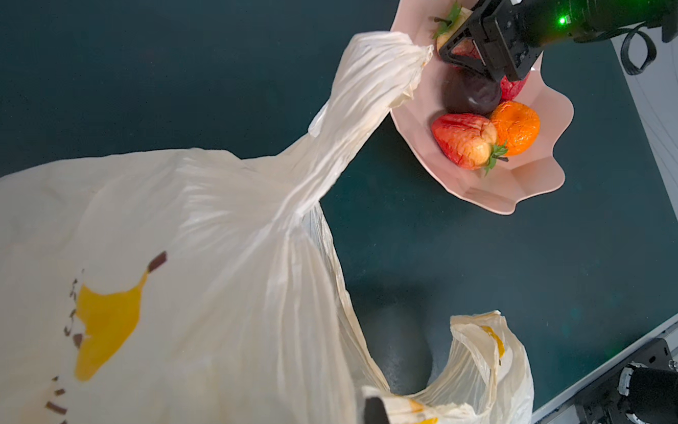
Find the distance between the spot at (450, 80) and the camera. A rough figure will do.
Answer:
approx. 0.39m
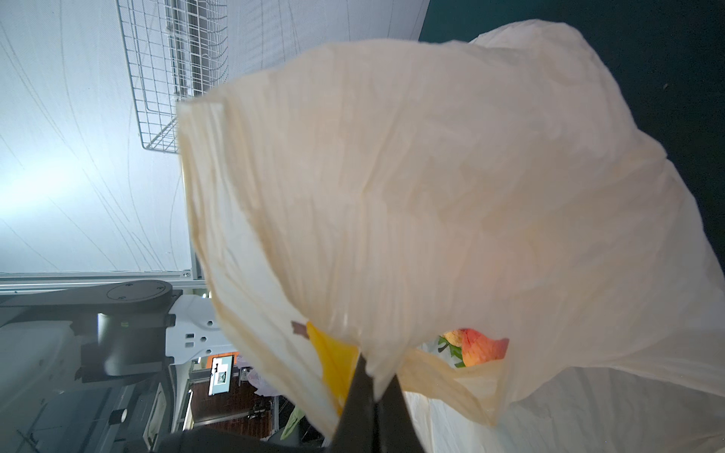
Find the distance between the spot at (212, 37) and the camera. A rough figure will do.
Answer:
approx. 0.44m
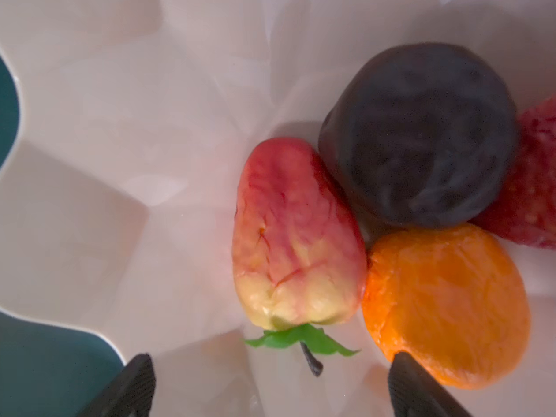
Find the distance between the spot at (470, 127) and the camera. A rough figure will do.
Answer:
approx. 0.09m
